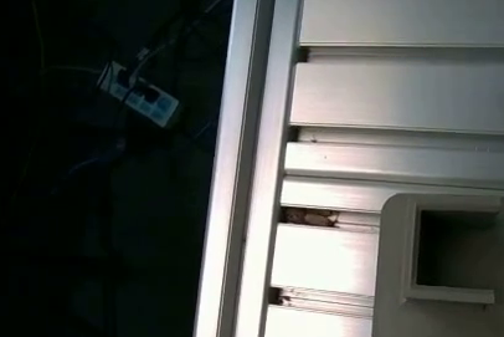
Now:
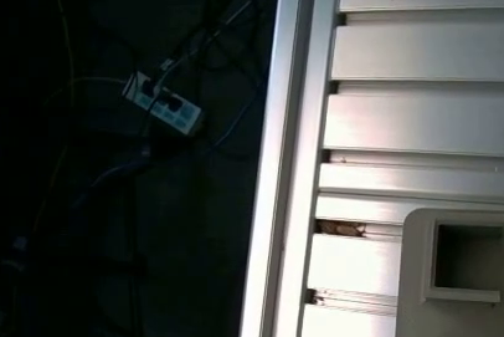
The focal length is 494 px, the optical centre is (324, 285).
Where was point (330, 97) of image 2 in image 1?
[298, 66]
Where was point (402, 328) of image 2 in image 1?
[379, 333]
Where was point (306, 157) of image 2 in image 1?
[270, 134]
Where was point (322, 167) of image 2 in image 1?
[288, 146]
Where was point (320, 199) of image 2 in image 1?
[286, 183]
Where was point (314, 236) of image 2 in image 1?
[279, 226]
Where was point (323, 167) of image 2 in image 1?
[289, 146]
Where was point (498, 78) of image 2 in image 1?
[491, 45]
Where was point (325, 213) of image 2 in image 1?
[292, 199]
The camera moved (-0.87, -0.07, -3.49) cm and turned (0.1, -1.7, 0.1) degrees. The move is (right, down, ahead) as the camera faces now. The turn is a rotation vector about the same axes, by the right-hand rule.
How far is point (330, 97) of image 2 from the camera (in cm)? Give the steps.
Same point in image 1: (298, 66)
Lens distortion: small
Corrected for the turn = (298, 66) rotated by (-0.1, 1.7, -0.1) degrees = (312, 67)
Parallax in y = 67 - 97 = -30 px
Pixels from centre = 67 - 285 = -218 px
Depth = (focal length * move down - pixels from centre * move ahead) / parallax = (494 * (-0.07) - (-218) * (-3.49)) / (-30) = (-34.58 - 760.82) / (-30) = -795.4 / (-30) = 26.5 cm
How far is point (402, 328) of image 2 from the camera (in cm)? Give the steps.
Same point in image 1: (379, 333)
Lens distortion: small
Corrected for the turn = (379, 333) rotated by (-0.1, 1.7, -0.1) degrees = (394, 334)
Parallax in x = 394 - 402 = -8 px, too small to triangulate
Depth by eye ≈ 24.7 cm
